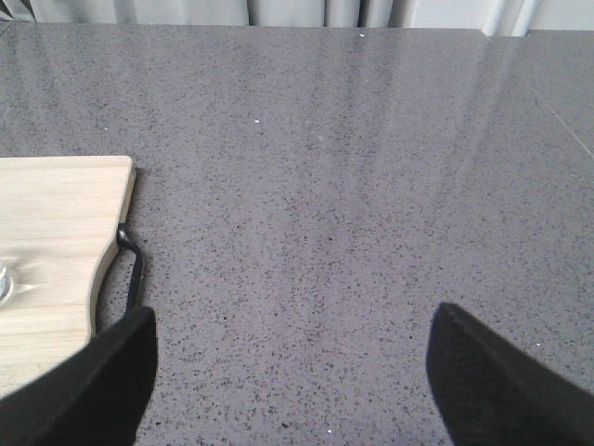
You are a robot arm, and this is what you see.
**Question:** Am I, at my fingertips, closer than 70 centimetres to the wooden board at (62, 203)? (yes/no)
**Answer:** Yes.

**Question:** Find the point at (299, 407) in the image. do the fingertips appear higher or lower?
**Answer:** Higher.

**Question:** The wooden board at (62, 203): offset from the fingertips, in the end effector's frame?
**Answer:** 18.3 centimetres left, 4.8 centimetres down, 24.1 centimetres forward.

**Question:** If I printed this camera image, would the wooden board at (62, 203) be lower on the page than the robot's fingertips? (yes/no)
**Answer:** No.

